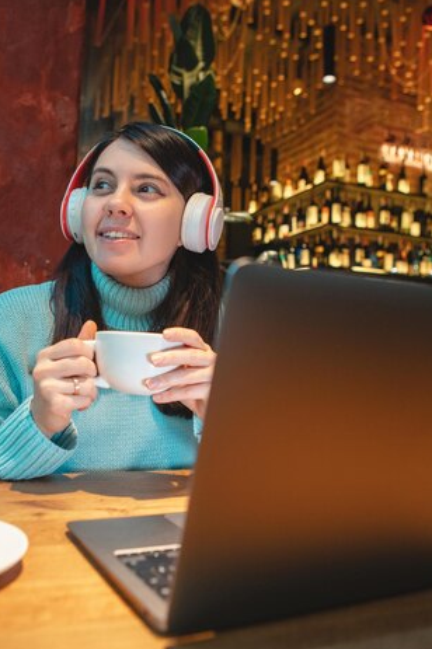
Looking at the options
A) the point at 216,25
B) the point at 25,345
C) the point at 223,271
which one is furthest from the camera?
the point at 216,25

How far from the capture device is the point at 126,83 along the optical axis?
13.8 feet

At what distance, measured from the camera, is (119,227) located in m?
1.26

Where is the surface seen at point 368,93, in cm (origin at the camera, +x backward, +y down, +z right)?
(-533, -206, 135)

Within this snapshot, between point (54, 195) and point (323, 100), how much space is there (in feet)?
13.2

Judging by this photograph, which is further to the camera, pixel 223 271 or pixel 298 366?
pixel 223 271

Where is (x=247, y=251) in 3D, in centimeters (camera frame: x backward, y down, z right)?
(-569, -70, 30)

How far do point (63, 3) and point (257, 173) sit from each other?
419 centimetres

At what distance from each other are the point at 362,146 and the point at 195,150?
4.31 metres

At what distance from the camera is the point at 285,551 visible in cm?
41

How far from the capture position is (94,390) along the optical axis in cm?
86

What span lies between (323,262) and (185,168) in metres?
3.93

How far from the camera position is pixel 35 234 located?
1958 millimetres

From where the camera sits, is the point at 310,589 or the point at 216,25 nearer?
the point at 310,589

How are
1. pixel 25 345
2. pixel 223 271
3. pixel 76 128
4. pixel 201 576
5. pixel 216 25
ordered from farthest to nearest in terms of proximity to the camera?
pixel 216 25 > pixel 76 128 > pixel 223 271 > pixel 25 345 > pixel 201 576

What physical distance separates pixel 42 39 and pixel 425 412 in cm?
200

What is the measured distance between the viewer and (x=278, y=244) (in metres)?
5.63

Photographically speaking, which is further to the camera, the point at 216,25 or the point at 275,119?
the point at 275,119

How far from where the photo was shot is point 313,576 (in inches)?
17.4

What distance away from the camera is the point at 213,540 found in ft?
1.24

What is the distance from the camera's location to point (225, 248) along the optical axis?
5.69 meters

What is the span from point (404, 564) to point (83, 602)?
0.87 feet

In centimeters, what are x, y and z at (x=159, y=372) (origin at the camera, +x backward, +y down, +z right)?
(-77, 6, -7)
